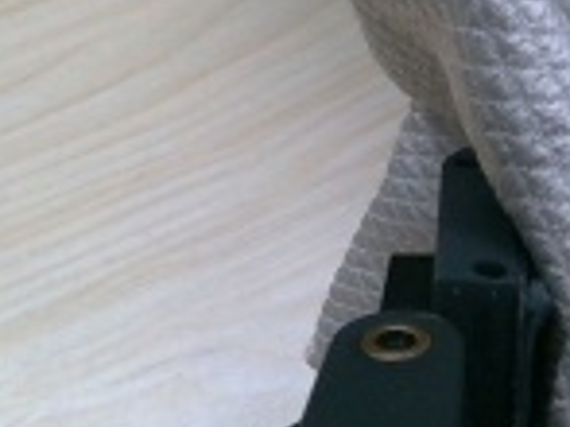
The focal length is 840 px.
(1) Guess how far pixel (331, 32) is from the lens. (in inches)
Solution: 10.5 inches
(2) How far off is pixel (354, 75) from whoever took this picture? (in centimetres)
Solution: 25.4 centimetres
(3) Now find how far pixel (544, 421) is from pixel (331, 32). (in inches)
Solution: 7.9 inches
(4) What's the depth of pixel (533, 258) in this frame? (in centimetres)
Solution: 8.3 centimetres
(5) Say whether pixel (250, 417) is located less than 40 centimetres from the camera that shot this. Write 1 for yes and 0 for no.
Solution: 1
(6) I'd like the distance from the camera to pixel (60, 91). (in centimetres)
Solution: 27.3 centimetres
